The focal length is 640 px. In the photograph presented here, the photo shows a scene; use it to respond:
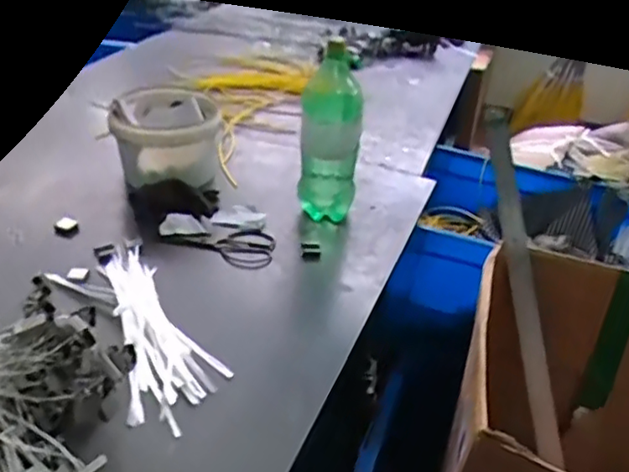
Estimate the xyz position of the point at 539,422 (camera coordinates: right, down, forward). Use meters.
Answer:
(0.374, 0.310, 1.066)

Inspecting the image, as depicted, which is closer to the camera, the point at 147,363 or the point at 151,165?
the point at 147,363

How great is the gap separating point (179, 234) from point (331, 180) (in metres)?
0.252

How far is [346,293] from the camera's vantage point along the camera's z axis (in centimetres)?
97.7

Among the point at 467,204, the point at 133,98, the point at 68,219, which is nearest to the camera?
the point at 68,219

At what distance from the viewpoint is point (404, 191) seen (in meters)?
1.109

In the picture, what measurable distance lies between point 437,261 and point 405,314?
0.424 ft

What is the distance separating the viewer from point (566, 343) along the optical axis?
1.066 metres

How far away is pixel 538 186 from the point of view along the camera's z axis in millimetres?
1146

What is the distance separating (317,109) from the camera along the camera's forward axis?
950mm

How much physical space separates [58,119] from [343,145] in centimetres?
81.3

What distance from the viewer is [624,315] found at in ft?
3.220

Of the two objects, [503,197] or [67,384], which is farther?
[503,197]

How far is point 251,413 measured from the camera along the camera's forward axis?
79.2cm

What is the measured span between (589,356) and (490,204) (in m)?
0.350

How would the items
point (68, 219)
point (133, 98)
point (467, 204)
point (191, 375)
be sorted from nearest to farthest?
point (191, 375) < point (68, 219) < point (133, 98) < point (467, 204)

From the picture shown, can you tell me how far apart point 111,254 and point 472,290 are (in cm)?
61.2

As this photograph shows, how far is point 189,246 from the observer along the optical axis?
3.239 feet

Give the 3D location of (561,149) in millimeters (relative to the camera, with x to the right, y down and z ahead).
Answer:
(446, -157, 1158)

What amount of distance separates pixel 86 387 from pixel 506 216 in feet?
2.292

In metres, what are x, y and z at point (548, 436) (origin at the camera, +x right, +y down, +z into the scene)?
(0.389, 0.333, 1.069)

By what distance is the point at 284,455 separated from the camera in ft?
2.335

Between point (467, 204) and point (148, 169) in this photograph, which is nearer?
point (148, 169)
